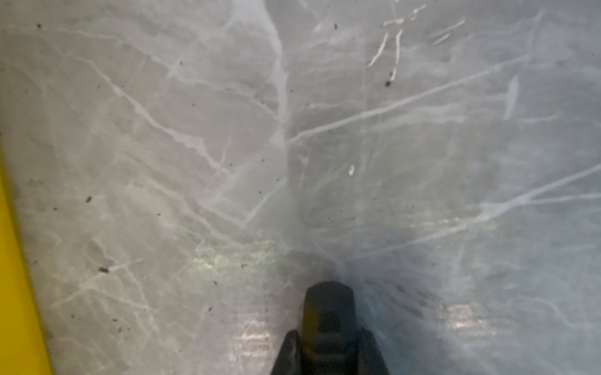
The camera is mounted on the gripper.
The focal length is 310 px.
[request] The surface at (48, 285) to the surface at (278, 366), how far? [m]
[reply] Approximately 0.088 meters
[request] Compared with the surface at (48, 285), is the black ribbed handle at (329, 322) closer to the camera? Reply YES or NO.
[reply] YES
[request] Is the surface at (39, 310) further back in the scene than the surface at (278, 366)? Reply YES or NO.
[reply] YES
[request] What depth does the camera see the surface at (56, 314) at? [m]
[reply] Approximately 0.116 meters
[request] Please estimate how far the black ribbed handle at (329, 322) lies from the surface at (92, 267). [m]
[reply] Approximately 0.081 meters
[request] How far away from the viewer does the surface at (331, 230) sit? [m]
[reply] Approximately 0.095 meters
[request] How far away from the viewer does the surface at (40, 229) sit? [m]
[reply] Approximately 0.112 meters
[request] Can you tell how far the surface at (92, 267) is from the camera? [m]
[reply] Approximately 0.111 meters
